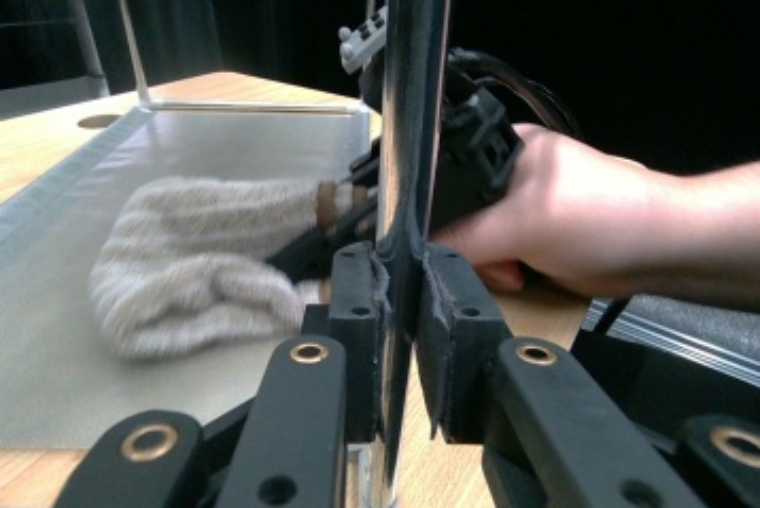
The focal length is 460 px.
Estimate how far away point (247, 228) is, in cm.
23.1
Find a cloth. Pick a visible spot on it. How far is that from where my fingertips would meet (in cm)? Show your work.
Where the fingertips would meet: pixel (390, 286), depth ~ 11.4 cm
Cloth: pixel (185, 292), depth ~ 22.2 cm
Ahead = object depth - fingertip depth = 22.2 - 11.4 = 10.8 cm
Right of the fingertips ~ -8.9 cm
Down from the fingertips ~ 1.0 cm
Distance = sqrt(ahead**2 + right**2 + down**2) = sqrt(10.8**2 + (-8.9)**2 + 1.0**2) = 14.0 cm
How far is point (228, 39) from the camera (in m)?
1.42
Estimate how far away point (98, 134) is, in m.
0.47
